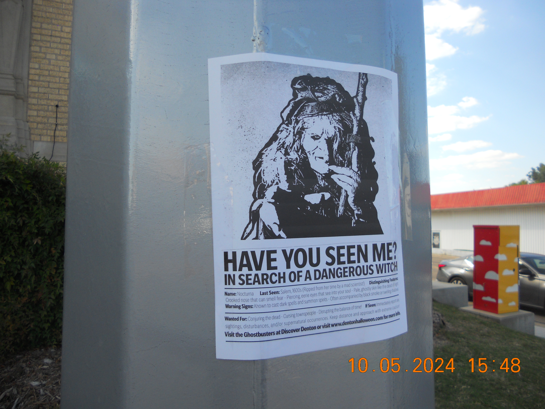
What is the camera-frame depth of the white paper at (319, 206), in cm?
41.7
